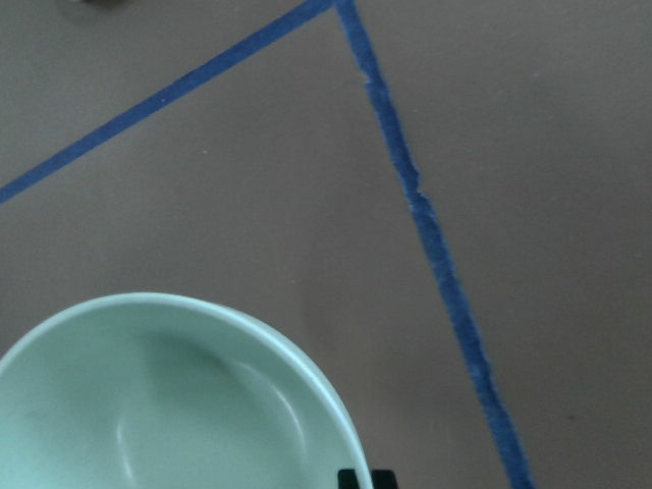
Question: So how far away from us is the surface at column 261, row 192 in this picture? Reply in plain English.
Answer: Measured from the camera, the surface at column 261, row 192 is 9.5 inches away.

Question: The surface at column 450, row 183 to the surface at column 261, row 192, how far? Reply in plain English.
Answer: Straight-line distance, the surface at column 450, row 183 to the surface at column 261, row 192: 3.7 inches.

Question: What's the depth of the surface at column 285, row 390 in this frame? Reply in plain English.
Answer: The surface at column 285, row 390 has a depth from the camera of 8.0 inches.

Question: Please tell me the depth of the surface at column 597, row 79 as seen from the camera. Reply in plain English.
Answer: The distance between the camera and the surface at column 597, row 79 comes out to 7.3 inches.

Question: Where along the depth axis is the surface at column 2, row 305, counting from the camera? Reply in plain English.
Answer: In this image, the depth of the surface at column 2, row 305 is roughly 12.4 inches.

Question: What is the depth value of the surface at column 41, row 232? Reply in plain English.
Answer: The distance from the camera to the surface at column 41, row 232 is 11.9 inches.

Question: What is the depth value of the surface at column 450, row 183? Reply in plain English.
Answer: From the viewpoint of this photo, the surface at column 450, row 183 is 8.1 inches away.

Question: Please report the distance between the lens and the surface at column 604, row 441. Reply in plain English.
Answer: The surface at column 604, row 441 has a depth from the camera of 7.2 inches.

